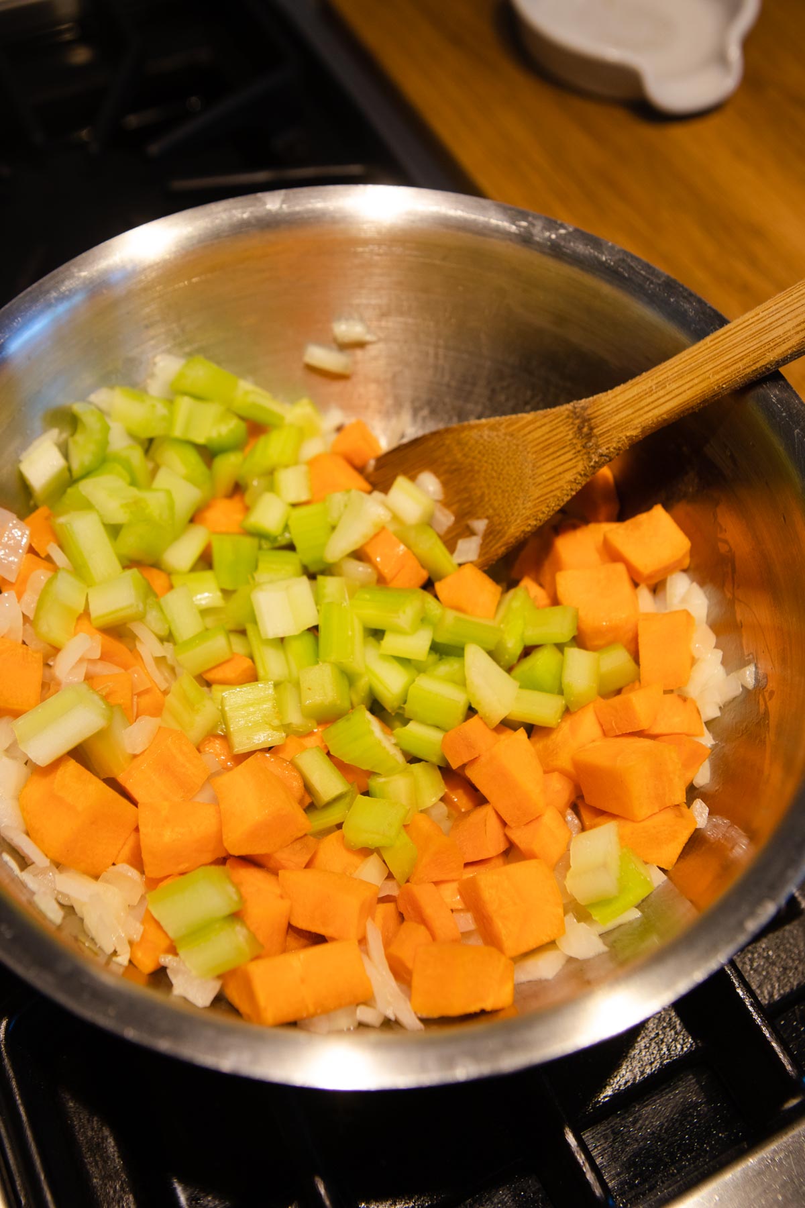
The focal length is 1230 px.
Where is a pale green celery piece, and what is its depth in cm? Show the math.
Position in the image: (60, 723)
Edge pixels: (19, 747), (102, 698)
Size in the image = √((102 - 19)² + (747 - 698)²) = 96 px
Real size ≈ 2.2 cm
Distance from the camera = focal length · real size / size in the image = 1230 · 2.2 / 96 = 28.2 cm
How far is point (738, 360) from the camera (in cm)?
29.8
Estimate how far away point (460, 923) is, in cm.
29.1
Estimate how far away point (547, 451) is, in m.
0.332
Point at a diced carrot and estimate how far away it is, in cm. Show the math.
Position in the image: (298, 984)
Edge pixels: (227, 996), (365, 972)
Size in the image = √((365 - 227)² + (996 - 972)²) = 140 px
Real size ≈ 3.0 cm
Distance from the camera = focal length · real size / size in the image = 1230 · 3.0 / 140 = 26.4 cm
